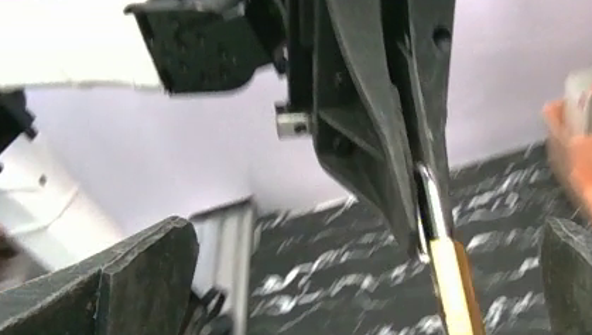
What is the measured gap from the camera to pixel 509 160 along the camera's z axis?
2.613 feet

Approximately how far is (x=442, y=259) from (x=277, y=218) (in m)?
0.688

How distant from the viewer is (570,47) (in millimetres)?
775

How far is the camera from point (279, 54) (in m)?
0.350

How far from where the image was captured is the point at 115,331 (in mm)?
113

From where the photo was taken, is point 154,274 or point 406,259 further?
point 406,259

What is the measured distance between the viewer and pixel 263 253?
2.722 ft

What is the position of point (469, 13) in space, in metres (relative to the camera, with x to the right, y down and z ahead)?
(0.220, -0.195, 0.750)

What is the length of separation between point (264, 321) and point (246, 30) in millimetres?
466

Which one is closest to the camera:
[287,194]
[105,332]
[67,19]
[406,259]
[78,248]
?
[105,332]

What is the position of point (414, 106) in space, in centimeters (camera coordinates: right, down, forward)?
(4.4, -2.2, 22.2)

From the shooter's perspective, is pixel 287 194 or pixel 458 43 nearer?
pixel 458 43

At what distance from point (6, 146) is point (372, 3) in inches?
14.70

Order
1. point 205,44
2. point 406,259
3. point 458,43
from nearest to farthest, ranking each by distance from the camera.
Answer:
point 205,44
point 406,259
point 458,43

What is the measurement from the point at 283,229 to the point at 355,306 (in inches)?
7.49

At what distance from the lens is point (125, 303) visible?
4.58 inches

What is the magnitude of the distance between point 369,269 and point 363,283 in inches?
0.88

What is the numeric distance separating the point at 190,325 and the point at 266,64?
0.354 meters

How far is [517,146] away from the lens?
0.837m

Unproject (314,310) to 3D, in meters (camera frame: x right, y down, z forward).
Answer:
(0.024, 0.165, 0.718)

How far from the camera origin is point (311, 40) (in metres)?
0.250

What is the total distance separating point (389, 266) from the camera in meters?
0.727
